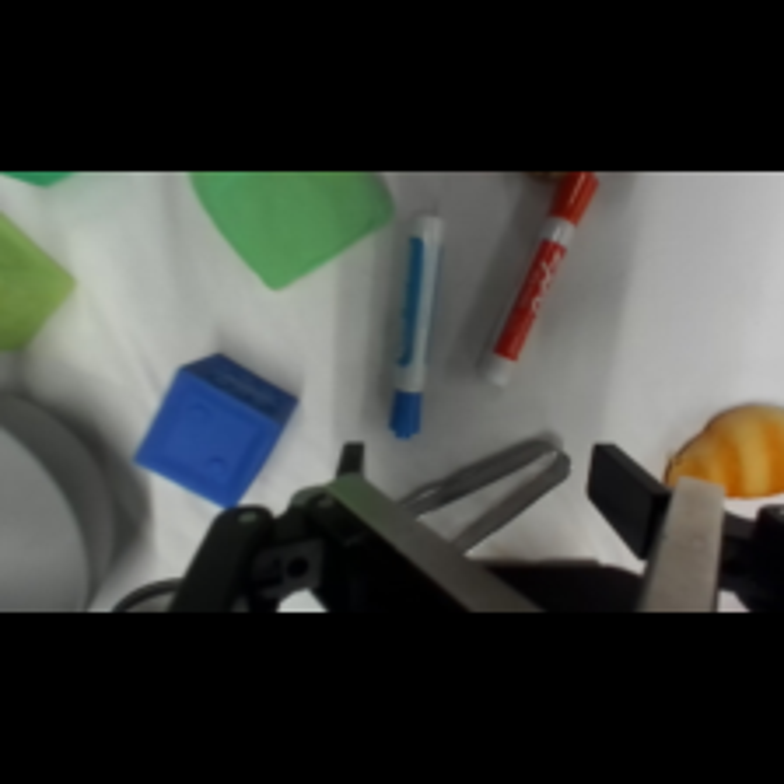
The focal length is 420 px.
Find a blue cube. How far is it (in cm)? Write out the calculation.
Pixel: (218, 421)
Endpoints: (164, 402), (267, 455)
Apparent size = √((267 − 164)² + (455 − 402)²) = 116 px
True size ≈ 5.3 cm
Depth = focal length × true size / apparent size = 420 × 5.3 / 116 = 19.2 cm
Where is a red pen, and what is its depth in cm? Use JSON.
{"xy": [575, 194], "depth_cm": 21.4}
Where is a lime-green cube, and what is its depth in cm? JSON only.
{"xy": [33, 288], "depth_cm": 21.1}
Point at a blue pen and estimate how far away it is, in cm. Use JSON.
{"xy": [428, 232], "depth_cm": 22.7}
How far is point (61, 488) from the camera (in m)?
0.198
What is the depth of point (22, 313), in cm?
21.9
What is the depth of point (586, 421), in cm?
25.3
